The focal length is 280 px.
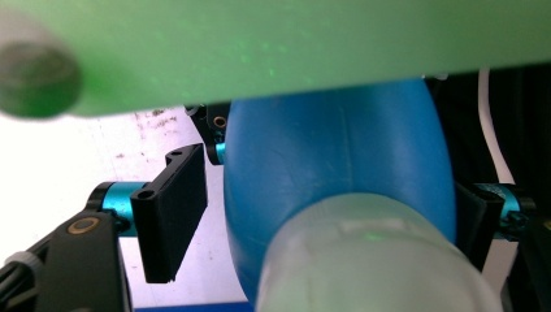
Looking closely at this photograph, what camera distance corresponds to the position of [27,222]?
0.981 ft

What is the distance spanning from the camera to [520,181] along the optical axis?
12.71 inches

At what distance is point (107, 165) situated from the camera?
276 mm

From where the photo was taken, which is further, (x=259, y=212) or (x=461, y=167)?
(x=461, y=167)

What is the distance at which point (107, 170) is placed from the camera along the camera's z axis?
0.911ft

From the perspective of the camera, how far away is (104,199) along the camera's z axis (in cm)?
8.5

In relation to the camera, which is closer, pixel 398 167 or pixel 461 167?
pixel 398 167

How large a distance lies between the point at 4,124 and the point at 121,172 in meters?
0.12

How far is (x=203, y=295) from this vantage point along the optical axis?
0.31m

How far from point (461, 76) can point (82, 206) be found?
44.0 cm

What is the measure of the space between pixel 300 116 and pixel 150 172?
250 millimetres

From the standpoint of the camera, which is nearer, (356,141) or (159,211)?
(356,141)

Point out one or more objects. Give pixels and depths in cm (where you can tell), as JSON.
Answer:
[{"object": "cloudy translucent cap", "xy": [371, 259]}, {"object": "bottle", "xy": [338, 161], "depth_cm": 5.9}]

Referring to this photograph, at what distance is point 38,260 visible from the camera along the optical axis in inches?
2.49

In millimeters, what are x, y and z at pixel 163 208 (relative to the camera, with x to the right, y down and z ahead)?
(-33, 15, 82)

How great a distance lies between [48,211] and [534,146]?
513 millimetres

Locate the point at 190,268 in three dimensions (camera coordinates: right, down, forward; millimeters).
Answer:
(-91, 119, 299)

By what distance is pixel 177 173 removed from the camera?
94 mm
